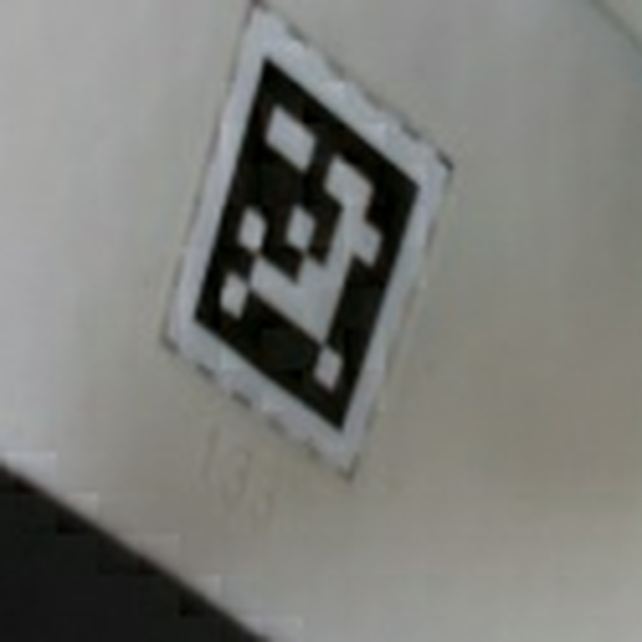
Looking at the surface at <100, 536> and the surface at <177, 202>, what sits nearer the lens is the surface at <177, 202>.
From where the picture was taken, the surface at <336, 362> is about 9.5 centimeters away.
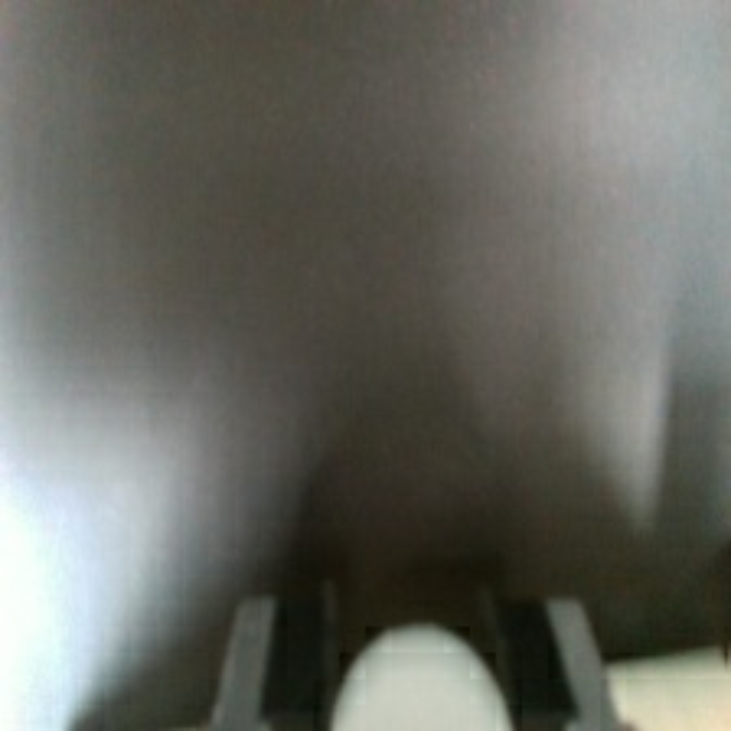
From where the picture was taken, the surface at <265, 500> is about 8.3 centimeters away.
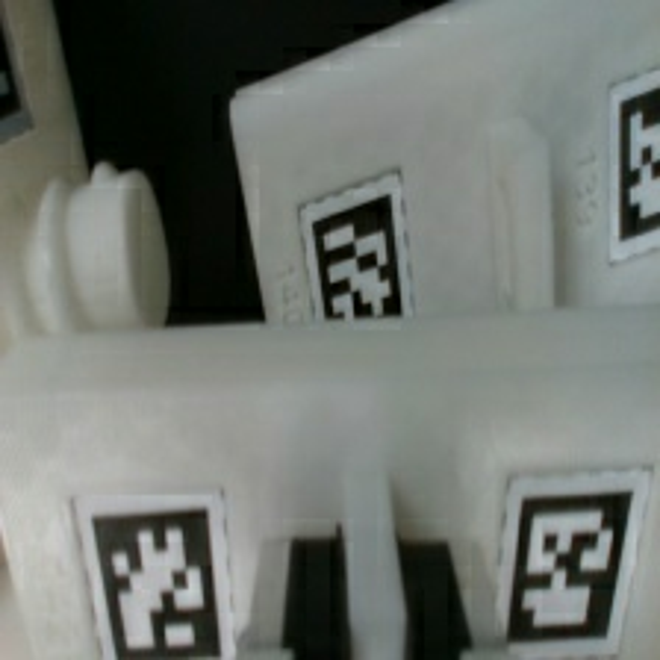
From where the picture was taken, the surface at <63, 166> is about 11.2 centimeters away.
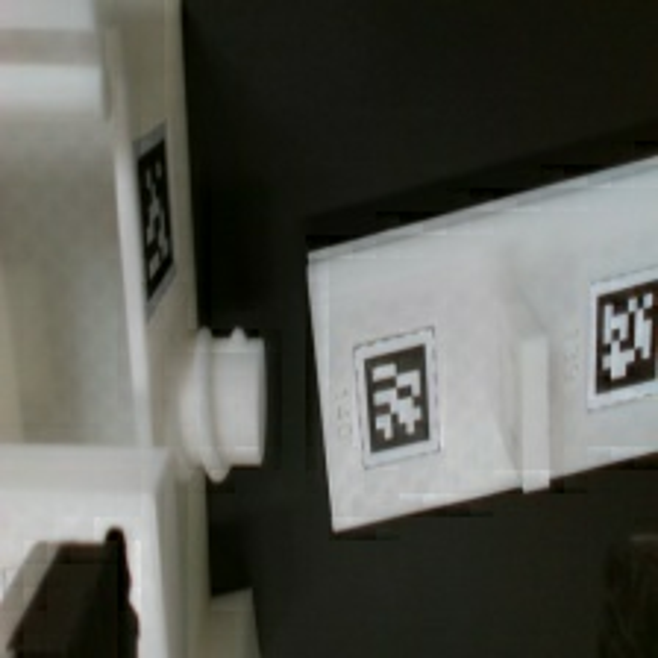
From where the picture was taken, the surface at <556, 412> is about 15.4 centimeters away.
